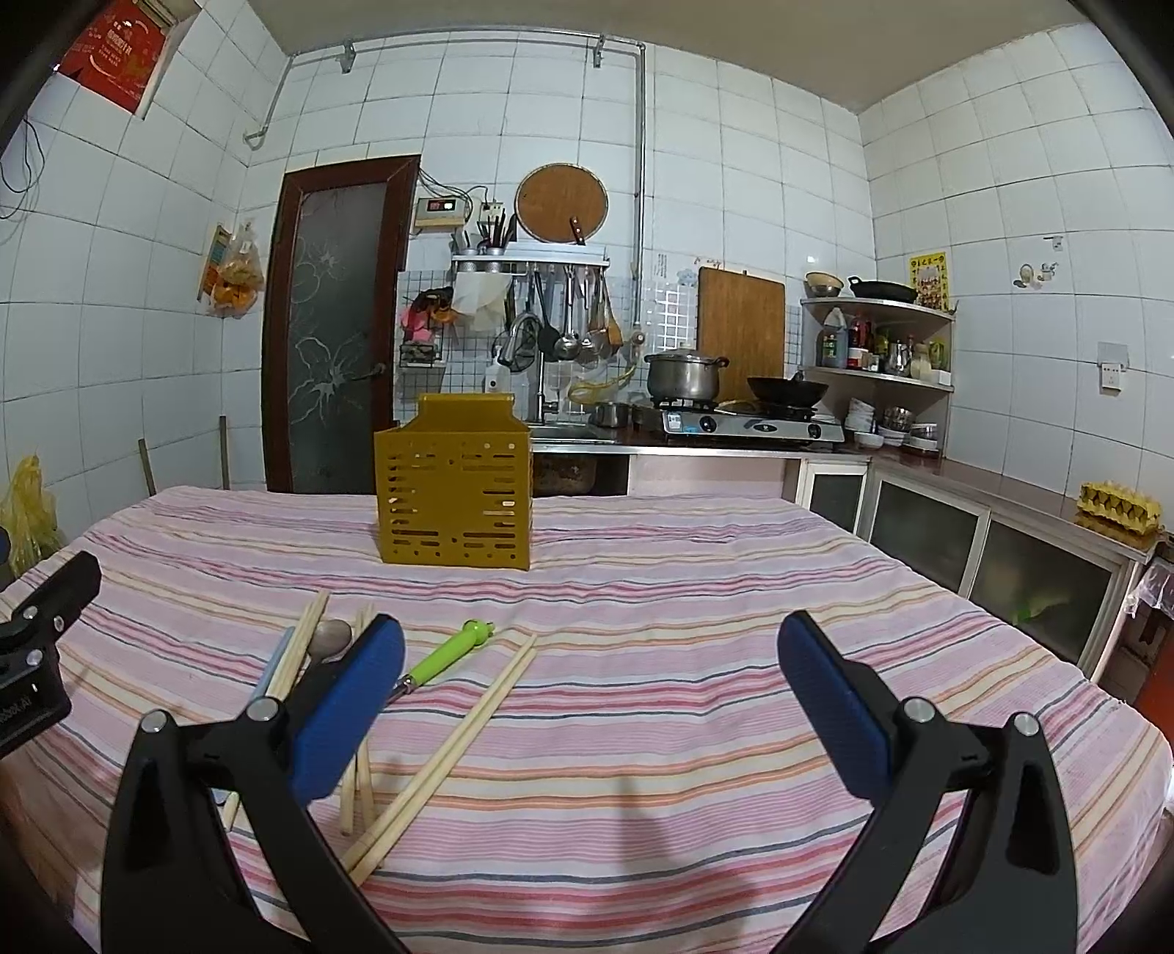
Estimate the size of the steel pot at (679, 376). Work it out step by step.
True span ≈ 22.9 cm
Edge pixels: (649, 373), (718, 376)
Span in pixels = √((718 - 649)² + (376 - 373)²) = 69 px
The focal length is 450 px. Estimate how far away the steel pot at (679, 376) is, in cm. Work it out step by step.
Distance from the camera = focal length × true span / span in pixels = 450 × 22.9 / 69 = 149.3 cm
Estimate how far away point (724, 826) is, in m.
0.15
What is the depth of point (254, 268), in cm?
132.8
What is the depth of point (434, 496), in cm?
40.4
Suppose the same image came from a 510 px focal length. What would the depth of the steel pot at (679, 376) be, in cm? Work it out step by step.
Distance from the camera = focal length × true span / span in pixels = 510 × 22.9 / 69 = 169.3 cm
